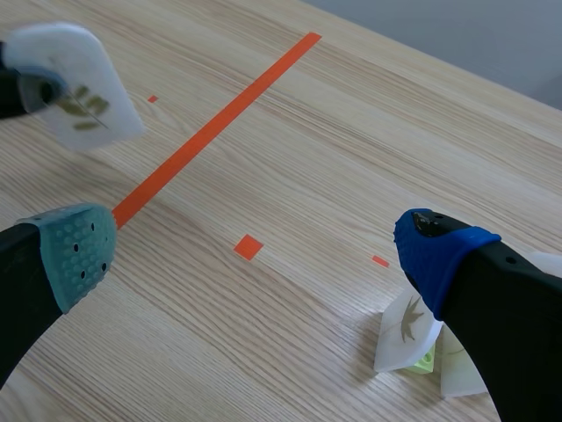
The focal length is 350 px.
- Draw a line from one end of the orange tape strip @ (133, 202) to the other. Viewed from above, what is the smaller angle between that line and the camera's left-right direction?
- About 57°.
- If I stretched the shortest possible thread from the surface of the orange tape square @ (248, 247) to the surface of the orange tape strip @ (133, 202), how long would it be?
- About 96 millimeters.
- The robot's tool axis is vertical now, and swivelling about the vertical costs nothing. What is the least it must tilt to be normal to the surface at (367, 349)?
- About 0°.
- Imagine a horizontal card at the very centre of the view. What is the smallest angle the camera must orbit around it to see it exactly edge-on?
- About 59°.
